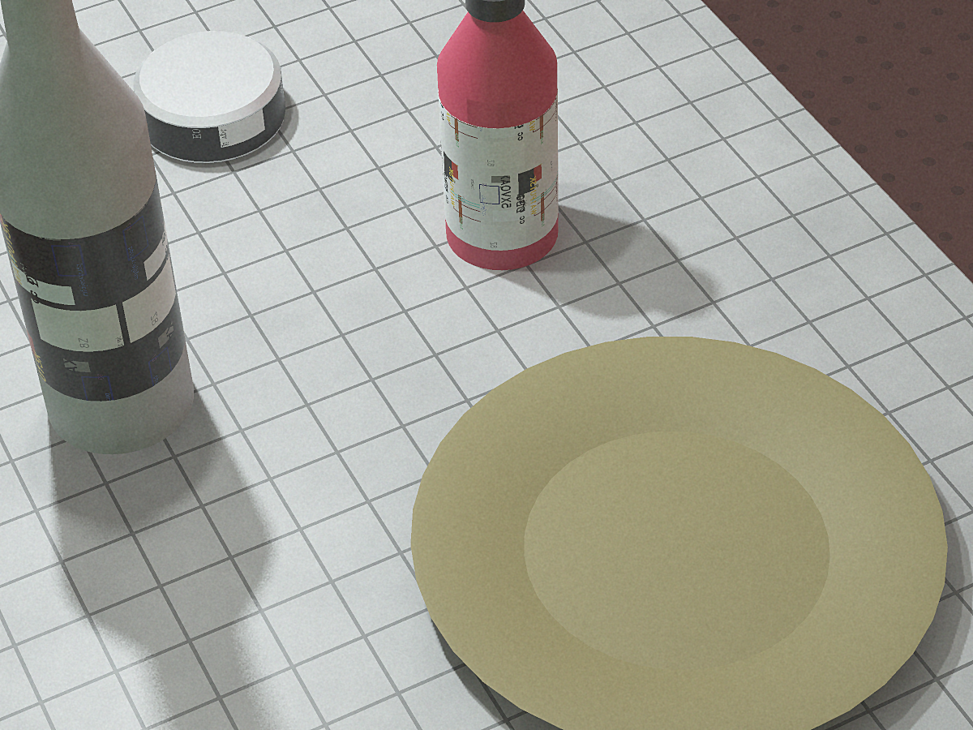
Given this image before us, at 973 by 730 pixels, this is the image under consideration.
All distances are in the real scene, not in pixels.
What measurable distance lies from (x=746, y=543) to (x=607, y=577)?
7.0cm

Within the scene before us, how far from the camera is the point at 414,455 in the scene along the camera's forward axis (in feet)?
3.77

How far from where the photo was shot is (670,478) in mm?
1129

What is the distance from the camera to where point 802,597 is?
107.7 cm

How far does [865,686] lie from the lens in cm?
102.6

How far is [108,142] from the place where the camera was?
1.02m

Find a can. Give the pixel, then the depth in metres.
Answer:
(211, 96), 1.292 metres

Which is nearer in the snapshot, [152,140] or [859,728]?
[859,728]

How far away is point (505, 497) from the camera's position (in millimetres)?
1118

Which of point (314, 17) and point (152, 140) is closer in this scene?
point (152, 140)

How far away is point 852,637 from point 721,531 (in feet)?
0.29

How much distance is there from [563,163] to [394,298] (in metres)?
0.14

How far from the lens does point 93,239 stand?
3.444 feet

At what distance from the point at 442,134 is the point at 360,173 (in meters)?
0.11

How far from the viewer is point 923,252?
1.24 meters

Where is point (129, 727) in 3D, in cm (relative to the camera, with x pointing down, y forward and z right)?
(16.6, 104.1, -16.3)

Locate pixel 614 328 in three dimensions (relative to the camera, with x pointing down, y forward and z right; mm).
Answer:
(-20, 1207, 68)

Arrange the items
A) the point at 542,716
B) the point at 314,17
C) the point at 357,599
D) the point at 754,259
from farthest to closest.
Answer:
the point at 314,17 → the point at 754,259 → the point at 357,599 → the point at 542,716
